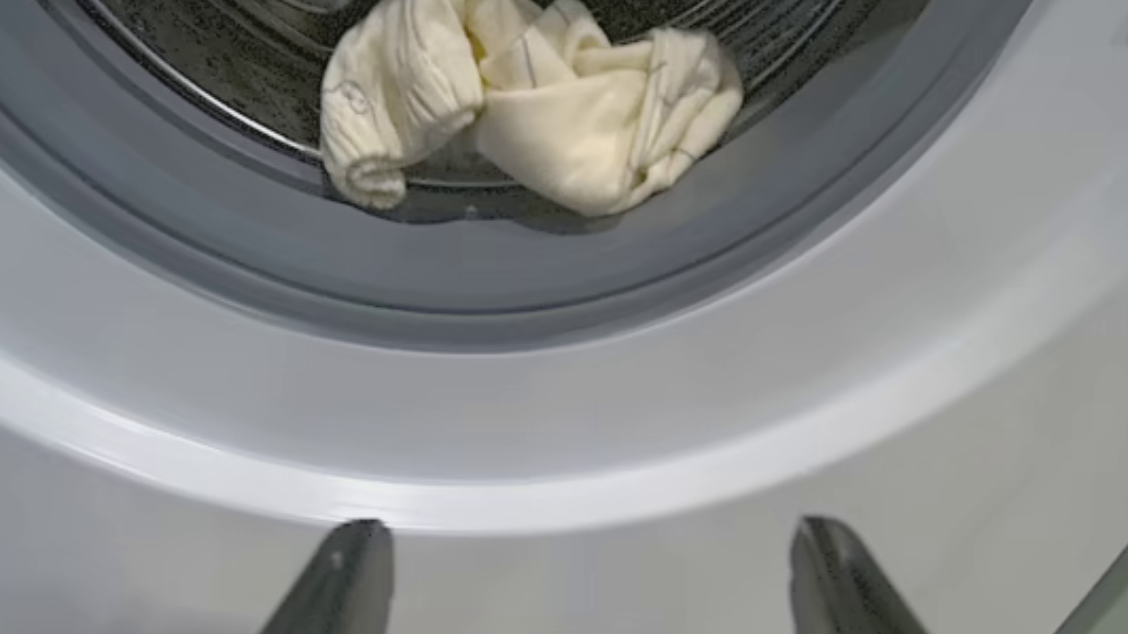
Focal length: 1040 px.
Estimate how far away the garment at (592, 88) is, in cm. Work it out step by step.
Physical size ≈ 14.4 cm
Endpoints: (325, 81), (741, 93)
Apparent size = √((741 − 325)² + (93 − 81)²) = 416 px
Depth = focal length × physical size ÷ apparent size = 1040 × 14.4 ÷ 416 = 36.0 cm
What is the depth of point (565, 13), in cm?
35.2
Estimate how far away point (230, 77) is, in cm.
36.3
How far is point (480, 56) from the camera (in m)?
0.347
